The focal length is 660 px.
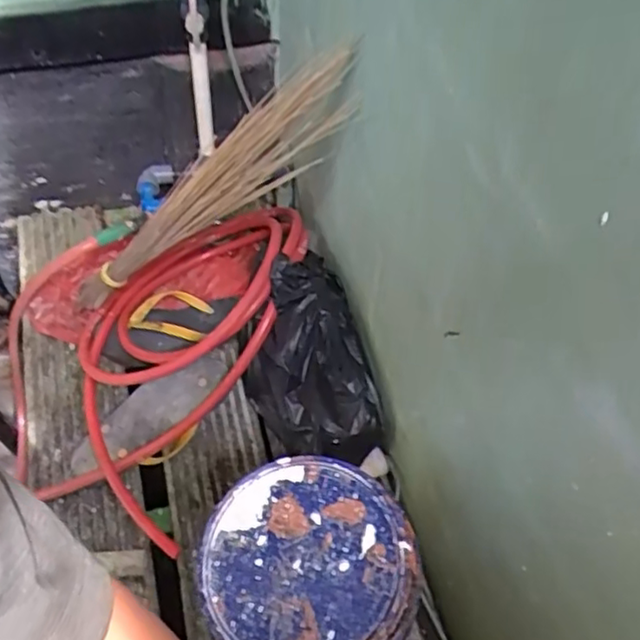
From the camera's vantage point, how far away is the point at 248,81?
1.058 m

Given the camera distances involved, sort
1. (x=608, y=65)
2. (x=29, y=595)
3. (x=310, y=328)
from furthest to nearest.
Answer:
1. (x=310, y=328)
2. (x=608, y=65)
3. (x=29, y=595)

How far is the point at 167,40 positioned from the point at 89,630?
2.732ft

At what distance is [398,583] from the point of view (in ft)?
1.502

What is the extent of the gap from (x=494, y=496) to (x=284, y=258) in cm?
44.4

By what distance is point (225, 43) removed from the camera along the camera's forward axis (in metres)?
0.913

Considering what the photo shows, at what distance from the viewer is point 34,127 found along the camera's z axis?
0.996 meters

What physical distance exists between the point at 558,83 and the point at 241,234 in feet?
2.637

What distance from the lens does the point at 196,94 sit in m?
0.966

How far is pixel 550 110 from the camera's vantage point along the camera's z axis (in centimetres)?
39.1

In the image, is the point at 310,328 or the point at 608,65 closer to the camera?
the point at 608,65

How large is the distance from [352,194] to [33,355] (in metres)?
0.549

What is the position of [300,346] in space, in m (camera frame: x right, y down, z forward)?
(-0.025, 0.034, 0.847)

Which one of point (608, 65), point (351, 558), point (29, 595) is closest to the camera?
point (29, 595)

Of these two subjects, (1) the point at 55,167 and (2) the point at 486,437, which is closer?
(2) the point at 486,437

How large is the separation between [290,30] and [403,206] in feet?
1.270

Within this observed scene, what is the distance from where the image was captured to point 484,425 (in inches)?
21.48

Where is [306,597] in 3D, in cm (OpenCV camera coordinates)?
(-0.9, 19.6, 46.2)

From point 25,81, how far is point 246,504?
0.731 m

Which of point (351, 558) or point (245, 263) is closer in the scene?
point (351, 558)

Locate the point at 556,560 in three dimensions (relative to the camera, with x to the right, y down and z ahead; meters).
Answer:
(0.173, 0.176, 0.479)

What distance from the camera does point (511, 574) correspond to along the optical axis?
0.560 m

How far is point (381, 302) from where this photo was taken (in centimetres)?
78.0
